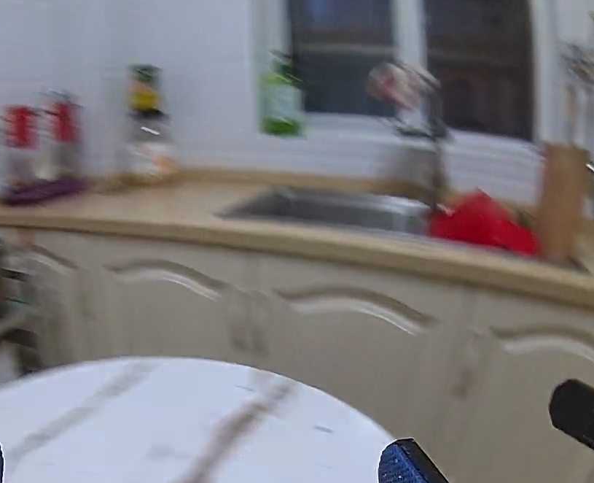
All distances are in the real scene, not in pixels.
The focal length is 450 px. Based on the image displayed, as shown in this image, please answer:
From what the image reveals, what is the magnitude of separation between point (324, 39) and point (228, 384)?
1.20m

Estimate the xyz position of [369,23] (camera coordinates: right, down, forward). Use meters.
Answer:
(0.250, -0.674, 1.365)

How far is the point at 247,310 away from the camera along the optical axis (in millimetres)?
964

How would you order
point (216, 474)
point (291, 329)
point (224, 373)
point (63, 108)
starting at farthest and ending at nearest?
point (63, 108)
point (291, 329)
point (224, 373)
point (216, 474)

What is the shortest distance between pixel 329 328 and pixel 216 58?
3.060 ft

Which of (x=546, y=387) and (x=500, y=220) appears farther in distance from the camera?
(x=500, y=220)

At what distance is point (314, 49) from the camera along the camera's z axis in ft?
4.67

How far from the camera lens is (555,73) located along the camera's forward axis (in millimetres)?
1175

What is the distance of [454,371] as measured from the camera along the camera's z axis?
873 millimetres

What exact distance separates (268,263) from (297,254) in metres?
0.06

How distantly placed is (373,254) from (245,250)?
0.820ft

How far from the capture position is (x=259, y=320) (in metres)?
0.96

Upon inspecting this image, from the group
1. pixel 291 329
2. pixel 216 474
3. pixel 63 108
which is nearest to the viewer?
pixel 216 474

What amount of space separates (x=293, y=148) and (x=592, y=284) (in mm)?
933

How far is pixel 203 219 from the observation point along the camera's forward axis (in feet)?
3.19

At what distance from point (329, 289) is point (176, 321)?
0.36 m

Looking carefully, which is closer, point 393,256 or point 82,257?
point 393,256

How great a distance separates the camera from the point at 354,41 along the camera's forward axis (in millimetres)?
1390

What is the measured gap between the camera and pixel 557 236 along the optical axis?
0.87 metres

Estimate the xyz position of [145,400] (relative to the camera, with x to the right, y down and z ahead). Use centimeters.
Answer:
(-16.7, 17.7, 49.4)

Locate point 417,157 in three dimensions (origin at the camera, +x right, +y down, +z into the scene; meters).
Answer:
(0.351, -0.246, 1.338)

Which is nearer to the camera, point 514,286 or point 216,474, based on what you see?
point 216,474

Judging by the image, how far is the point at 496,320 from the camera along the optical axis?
0.83 metres
